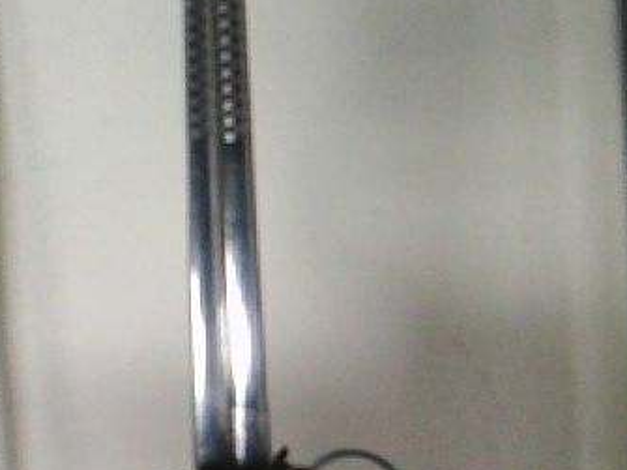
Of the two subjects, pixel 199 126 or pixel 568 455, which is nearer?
pixel 199 126

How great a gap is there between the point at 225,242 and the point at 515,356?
0.09m

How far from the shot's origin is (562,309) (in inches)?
7.22

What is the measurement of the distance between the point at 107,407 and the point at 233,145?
0.316 ft

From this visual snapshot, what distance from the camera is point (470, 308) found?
185 mm

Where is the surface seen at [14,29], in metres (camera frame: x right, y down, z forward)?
(-0.065, -0.045, 0.198)

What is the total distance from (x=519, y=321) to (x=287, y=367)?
0.05 metres

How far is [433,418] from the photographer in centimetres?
18.3

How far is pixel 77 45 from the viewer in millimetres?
197

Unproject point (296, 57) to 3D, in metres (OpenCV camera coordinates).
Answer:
(-0.004, -0.036, 0.193)

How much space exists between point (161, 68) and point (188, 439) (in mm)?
78

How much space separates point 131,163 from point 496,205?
7.5 cm

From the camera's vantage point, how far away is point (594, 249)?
0.604ft

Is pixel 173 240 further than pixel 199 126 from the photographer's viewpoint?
Yes

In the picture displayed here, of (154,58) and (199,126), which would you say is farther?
(154,58)

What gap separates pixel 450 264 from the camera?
0.611 ft

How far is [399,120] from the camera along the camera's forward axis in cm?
19.0

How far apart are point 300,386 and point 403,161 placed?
5.0 centimetres

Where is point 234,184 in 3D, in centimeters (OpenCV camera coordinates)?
(-0.9, -0.6, 11.0)

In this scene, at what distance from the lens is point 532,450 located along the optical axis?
181 millimetres

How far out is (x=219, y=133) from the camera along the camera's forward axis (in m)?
0.11
